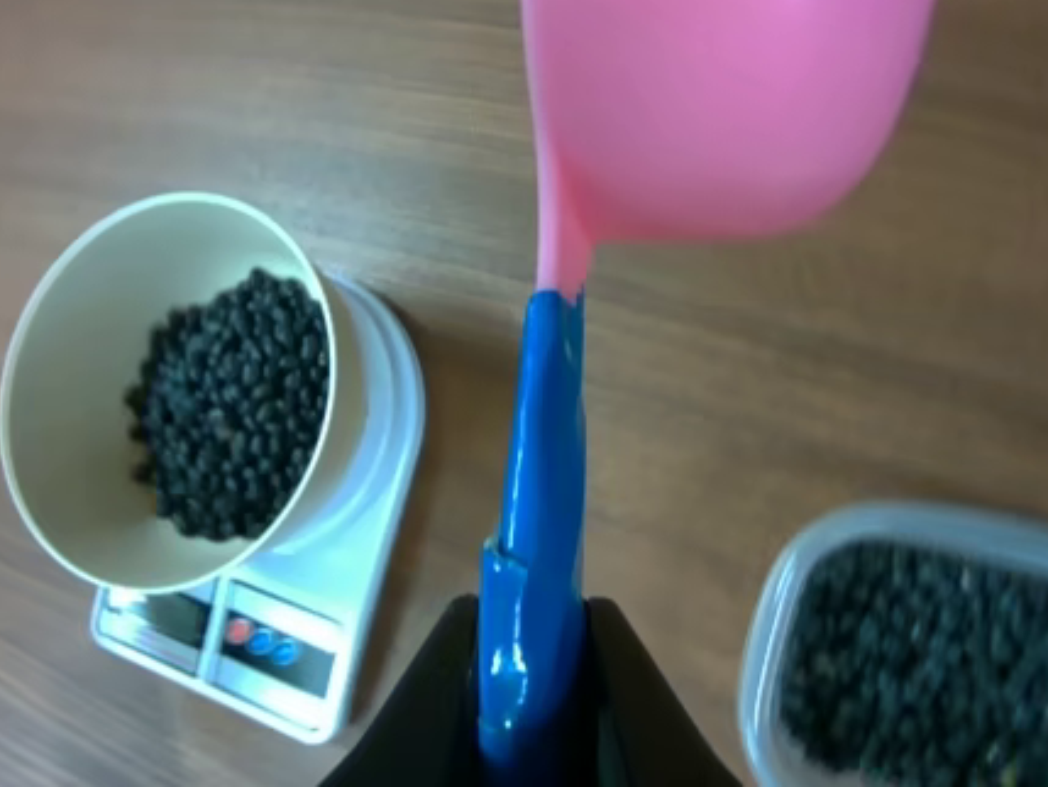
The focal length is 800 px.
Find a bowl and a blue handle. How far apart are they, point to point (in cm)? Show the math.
Bowl: at (181, 245), depth ≈ 36.9 cm
Blue handle: at (533, 607), depth ≈ 7.2 cm
Difference in the image plane ≈ 18.1 cm
Depth difference = 36.9 − 7.2 = 29.7 cm
Distance = √(difference in the image plane² + depth difference²) = √(18.1² + 29.7²) = 34.8 cm
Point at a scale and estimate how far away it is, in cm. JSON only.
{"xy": [250, 639], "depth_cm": 38.8}
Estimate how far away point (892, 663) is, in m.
0.295
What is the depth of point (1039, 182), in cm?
34.2
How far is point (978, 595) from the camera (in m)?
0.287
